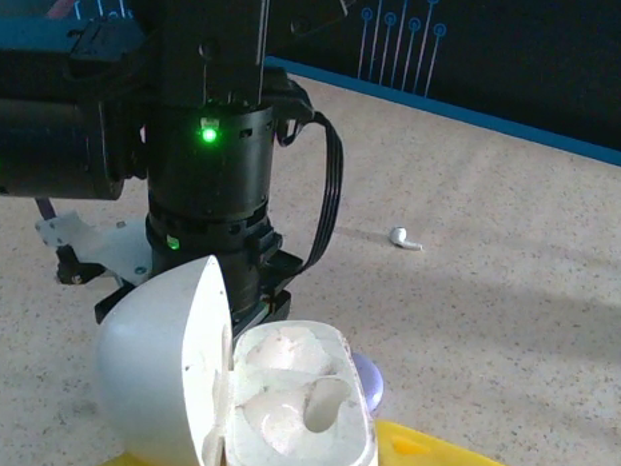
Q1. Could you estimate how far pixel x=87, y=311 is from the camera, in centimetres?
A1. 41.2

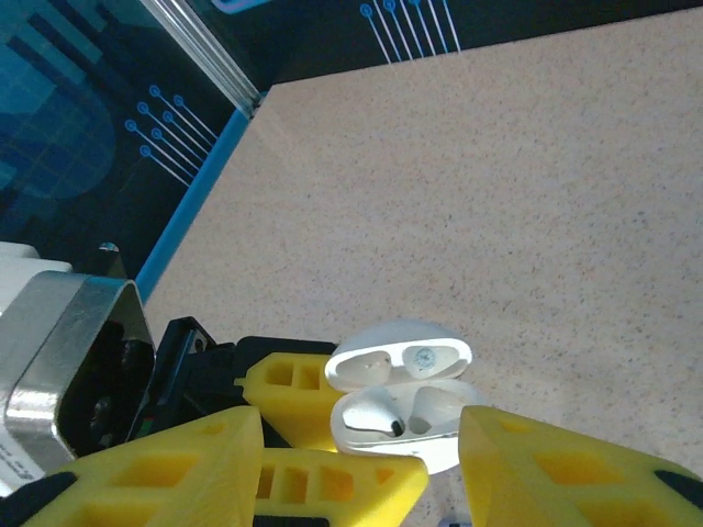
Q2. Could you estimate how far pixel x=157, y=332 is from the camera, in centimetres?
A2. 60.1

